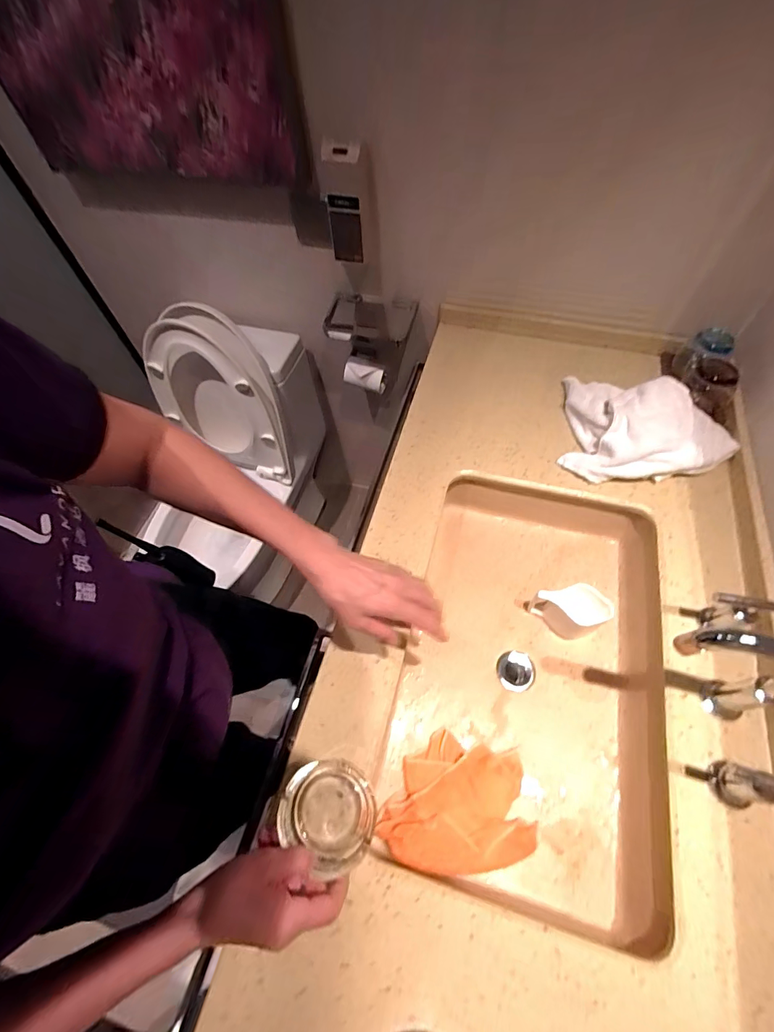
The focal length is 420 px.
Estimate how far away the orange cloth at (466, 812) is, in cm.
57.7
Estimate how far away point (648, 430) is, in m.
0.705
